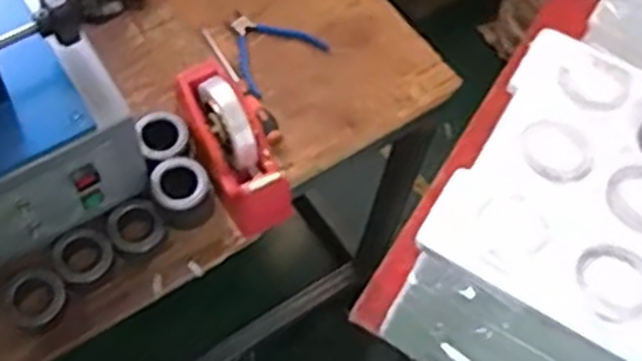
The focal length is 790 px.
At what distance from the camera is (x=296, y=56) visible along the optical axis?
3.538 ft

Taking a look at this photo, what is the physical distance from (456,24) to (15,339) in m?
1.37

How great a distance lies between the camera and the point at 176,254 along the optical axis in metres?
0.93

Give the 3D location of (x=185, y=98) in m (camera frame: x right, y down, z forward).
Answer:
(-0.166, -0.100, 0.943)

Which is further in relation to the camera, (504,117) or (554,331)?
(504,117)

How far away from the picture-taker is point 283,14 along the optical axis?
3.653ft

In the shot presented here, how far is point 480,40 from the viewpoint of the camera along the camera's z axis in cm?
192.3

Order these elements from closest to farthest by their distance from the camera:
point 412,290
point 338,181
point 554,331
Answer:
point 554,331 < point 412,290 < point 338,181

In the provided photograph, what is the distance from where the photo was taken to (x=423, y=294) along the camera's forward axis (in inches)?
28.42

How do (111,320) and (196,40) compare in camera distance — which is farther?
(196,40)

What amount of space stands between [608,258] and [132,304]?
1.659 ft

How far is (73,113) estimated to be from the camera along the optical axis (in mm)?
794

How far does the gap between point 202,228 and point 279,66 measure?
263 mm

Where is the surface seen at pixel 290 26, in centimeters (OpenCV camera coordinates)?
(-4.6, -21.7, 110.6)

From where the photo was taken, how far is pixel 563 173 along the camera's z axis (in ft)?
2.33

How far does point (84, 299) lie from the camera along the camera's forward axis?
2.897ft

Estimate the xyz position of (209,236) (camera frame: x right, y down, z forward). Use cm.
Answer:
(-13.6, 6.7, 93.9)

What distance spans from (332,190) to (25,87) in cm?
88.6

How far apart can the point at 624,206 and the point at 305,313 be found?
0.92m

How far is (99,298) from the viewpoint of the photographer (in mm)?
889

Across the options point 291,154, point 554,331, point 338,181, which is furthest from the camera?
point 338,181

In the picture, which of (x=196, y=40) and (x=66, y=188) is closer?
(x=66, y=188)

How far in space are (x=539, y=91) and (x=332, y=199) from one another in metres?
0.87
